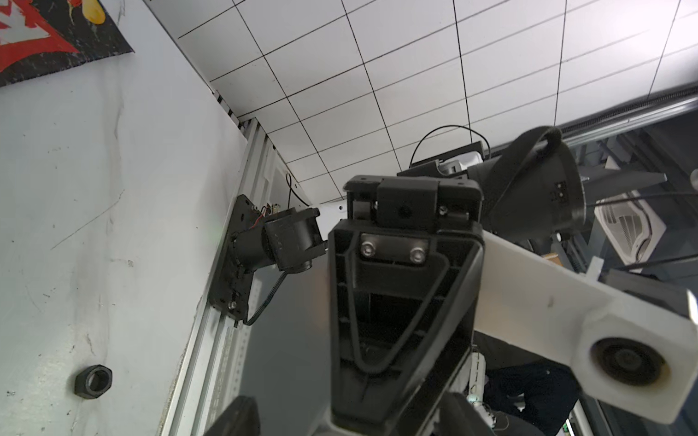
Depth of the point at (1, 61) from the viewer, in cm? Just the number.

25.5

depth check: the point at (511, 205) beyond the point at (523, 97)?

No.

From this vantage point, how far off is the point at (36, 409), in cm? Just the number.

22.7

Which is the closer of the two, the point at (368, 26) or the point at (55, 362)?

point at (55, 362)

